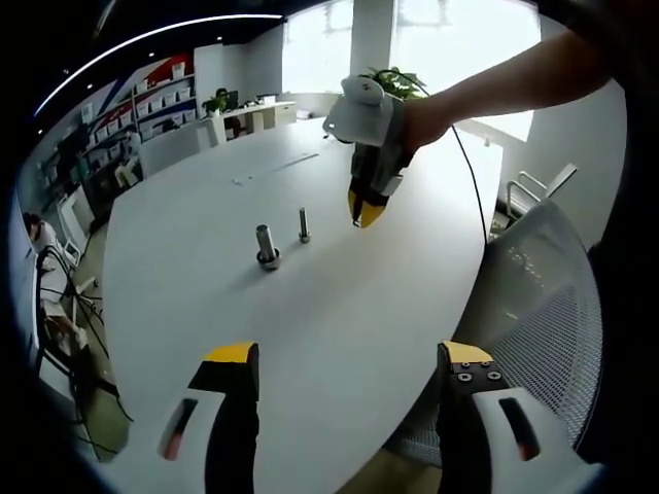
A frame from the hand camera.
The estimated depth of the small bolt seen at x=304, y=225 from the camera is 33.7 cm.
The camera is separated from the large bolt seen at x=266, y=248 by 28.7 cm.
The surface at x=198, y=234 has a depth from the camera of 36.9 cm.
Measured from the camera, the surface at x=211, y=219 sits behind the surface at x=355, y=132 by 20.4 cm.
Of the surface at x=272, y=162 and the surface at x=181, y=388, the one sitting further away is the surface at x=272, y=162.
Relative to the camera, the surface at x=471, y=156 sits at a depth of 87.3 cm.
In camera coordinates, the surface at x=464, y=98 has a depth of 18.3 cm.
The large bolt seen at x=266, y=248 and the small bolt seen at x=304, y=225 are 7.7 cm apart.
